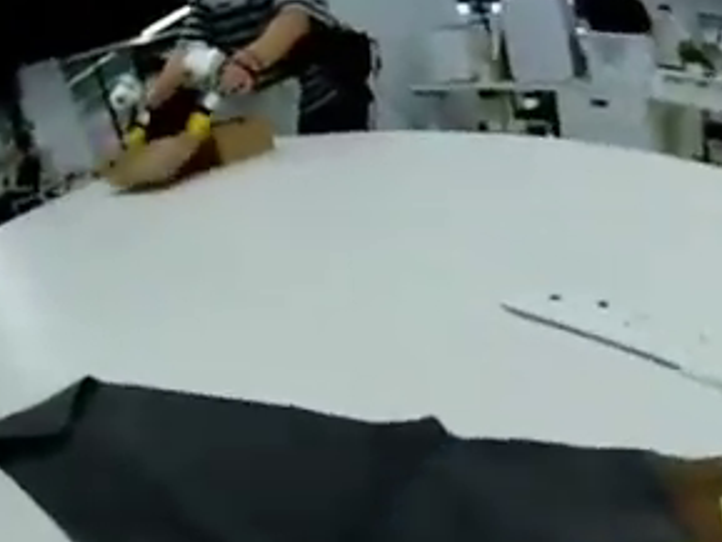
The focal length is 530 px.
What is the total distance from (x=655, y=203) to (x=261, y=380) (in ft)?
1.568

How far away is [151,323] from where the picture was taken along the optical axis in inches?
16.28

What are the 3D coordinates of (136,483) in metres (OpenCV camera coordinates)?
(-0.109, 0.103, 0.227)

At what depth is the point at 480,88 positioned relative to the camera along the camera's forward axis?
7.477 ft

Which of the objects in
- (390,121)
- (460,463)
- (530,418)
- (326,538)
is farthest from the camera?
(390,121)

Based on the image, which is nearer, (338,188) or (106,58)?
(338,188)

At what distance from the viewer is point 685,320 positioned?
308 millimetres

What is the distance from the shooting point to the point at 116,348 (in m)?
0.379

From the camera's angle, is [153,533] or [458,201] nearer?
[153,533]

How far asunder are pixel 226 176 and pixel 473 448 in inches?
34.09

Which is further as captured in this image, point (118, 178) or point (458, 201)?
point (118, 178)

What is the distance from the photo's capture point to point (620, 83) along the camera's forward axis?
1.916m

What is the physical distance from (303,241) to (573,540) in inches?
16.18

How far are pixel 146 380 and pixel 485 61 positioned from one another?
2356mm

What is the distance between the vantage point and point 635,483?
0.191m

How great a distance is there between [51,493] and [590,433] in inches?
10.95

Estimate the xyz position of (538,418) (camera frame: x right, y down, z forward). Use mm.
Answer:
(89, 66, 243)

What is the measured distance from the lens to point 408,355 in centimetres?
31.0

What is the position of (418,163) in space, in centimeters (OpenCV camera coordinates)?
(9.1, -16.5, 80.1)

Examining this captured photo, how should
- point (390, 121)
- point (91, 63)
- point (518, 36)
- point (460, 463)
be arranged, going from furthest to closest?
point (91, 63) > point (390, 121) > point (518, 36) > point (460, 463)

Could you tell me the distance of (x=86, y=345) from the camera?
396mm

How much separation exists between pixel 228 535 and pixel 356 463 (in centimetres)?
6.6

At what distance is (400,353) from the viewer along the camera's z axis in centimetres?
31.3
